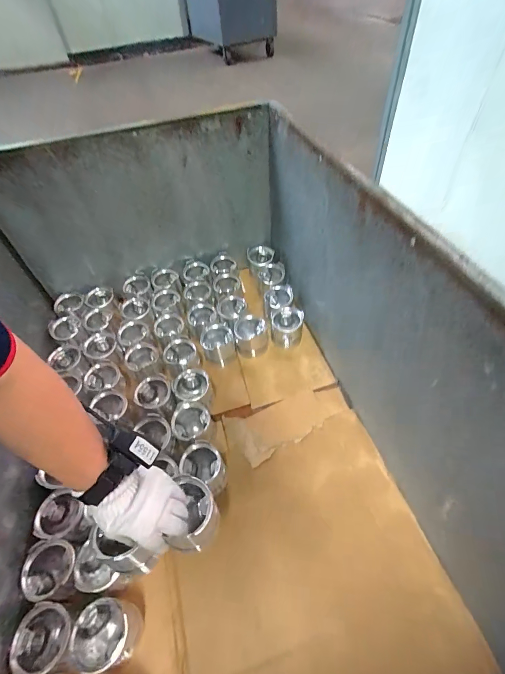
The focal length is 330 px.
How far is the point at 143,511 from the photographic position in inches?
16.31

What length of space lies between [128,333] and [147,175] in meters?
0.42

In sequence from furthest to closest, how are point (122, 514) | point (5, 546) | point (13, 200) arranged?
point (13, 200), point (5, 546), point (122, 514)

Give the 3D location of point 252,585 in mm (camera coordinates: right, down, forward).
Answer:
(0, 433, 567)

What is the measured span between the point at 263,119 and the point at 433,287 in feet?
2.08

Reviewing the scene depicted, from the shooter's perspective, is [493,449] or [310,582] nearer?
[493,449]

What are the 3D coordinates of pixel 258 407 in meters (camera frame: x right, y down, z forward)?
(0.016, 0.171, 0.794)

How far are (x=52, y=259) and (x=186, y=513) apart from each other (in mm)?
790

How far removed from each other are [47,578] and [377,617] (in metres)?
0.55

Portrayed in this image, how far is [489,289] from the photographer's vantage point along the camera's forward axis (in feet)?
1.12

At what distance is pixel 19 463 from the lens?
59.6cm

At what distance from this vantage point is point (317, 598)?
53.2 cm

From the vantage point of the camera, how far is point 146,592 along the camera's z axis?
0.58 m

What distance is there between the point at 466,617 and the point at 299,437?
379mm

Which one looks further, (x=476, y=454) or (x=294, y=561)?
(x=294, y=561)

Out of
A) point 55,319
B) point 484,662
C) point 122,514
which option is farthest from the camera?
point 55,319

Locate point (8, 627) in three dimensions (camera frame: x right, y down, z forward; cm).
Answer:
(-37.6, 44.8, 50.2)

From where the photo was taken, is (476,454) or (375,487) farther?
(375,487)

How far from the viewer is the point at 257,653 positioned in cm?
53.1

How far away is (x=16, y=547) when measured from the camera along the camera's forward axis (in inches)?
21.88

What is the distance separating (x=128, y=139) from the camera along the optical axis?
0.77 m

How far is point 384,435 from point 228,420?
1.150ft

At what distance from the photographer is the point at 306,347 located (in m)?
0.89
